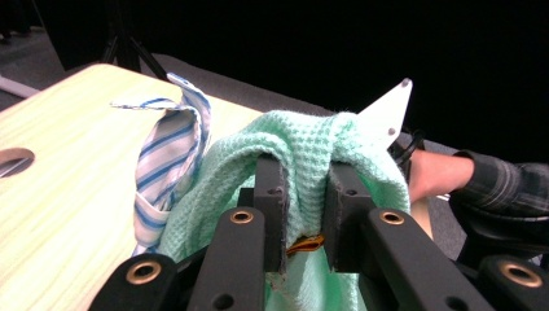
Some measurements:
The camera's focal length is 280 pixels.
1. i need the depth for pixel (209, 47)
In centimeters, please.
130.3 centimeters.
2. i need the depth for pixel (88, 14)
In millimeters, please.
About 1275 millimeters.
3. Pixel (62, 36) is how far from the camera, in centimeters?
Maybe 126.6 centimeters.
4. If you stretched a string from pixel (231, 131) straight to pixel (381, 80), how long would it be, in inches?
Close to 33.1 inches.
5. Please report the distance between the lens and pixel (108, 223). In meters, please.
Pixel (108, 223) sits about 0.294 meters away.
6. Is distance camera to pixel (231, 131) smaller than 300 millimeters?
no
